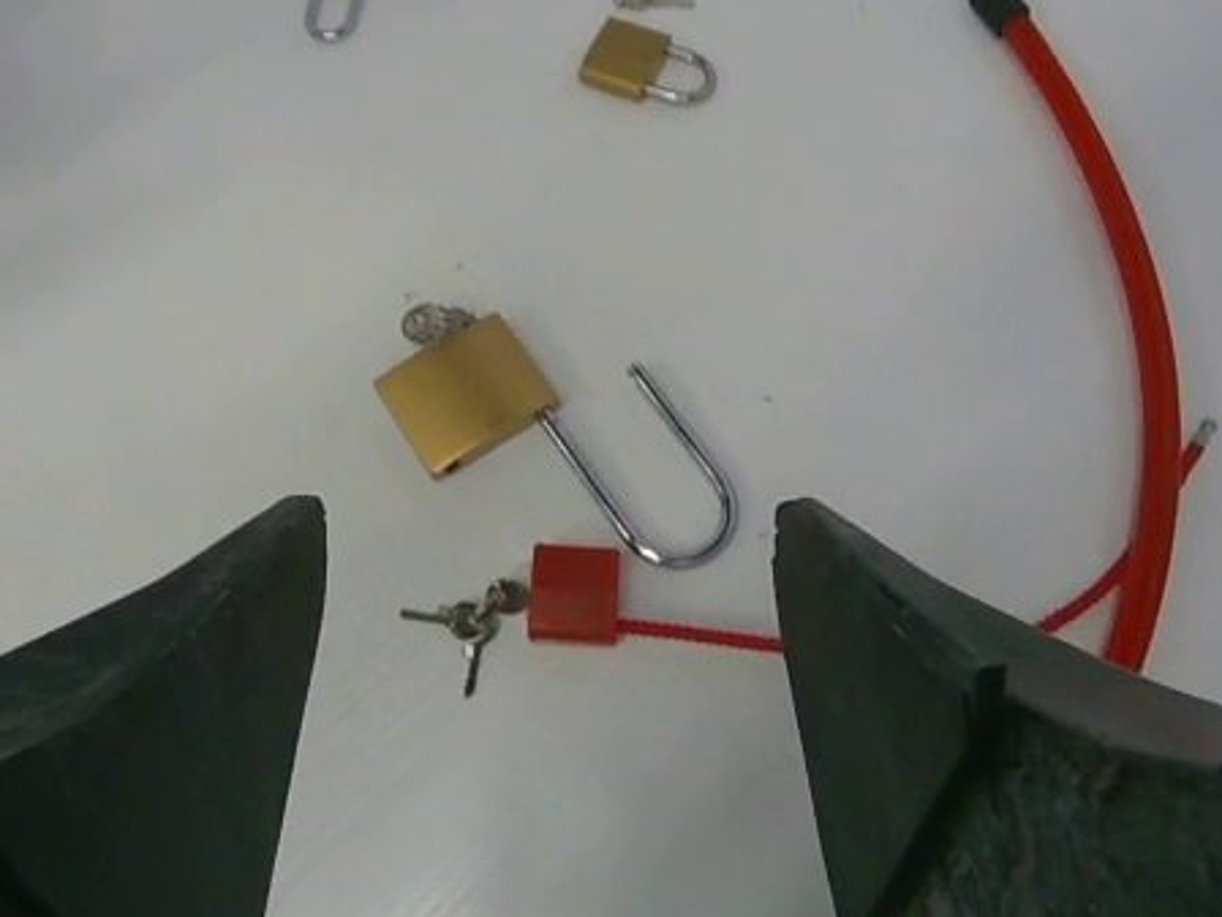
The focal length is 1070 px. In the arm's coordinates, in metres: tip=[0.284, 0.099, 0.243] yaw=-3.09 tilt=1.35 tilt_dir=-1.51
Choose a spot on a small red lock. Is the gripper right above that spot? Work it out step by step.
Small red lock: pixel (575, 591)
Going straight down, the gripper lands at: (588, 767)
Gap right in the picture ≈ -0.002 m
Gap up in the picture ≈ 0.055 m
Picture right, in the arm's axes = (cos(yaw), sin(yaw)) = (cos(-3.09), sin(-3.09)) = (-0.999, -0.052)
Picture up, in the arm's axes = (-sin(yaw), cos(yaw)) = (0.052, -0.999)
Move = gap right × picture right + gap up × picture up = -0.002 × (-0.999, -0.052) + 0.055 × (0.052, -0.999) = (0.005, -0.055) m
New position = tip + move = (0.284, 0.099) + (0.005, -0.055) = (0.289, 0.044) m
Length of the move = √(0.005² + (-0.055)²) = 0.055 m
Lined up (within 0.02 m)? 0.055 ≥ 0.02, so no
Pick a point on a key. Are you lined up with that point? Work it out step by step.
Key: pixel (428, 322)
Going straight down, the gripper lands at: (588, 767)
Gap right in the picture ≈ -0.059 m
Gap up in the picture ≈ 0.167 m
Picture right, in the arm's axes = (cos(yaw), sin(yaw)) = (cos(-3.09), sin(-3.09)) = (-0.999, -0.052)
Picture up, in the arm's axes = (-sin(yaw), cos(yaw)) = (0.052, -0.999)
Move = gap right × picture right + gap up × picture up = -0.059 × (-0.999, -0.052) + 0.167 × (0.052, -0.999) = (0.068, -0.164) m
New position = tip + move = (0.284, 0.099) + (0.068, -0.164) = (0.352, -0.065) m
Length of the move = √(0.068² + (-0.164)²) = 0.178 m
Lined up (within 0.02 m)? 0.178 ≥ 0.02, so no
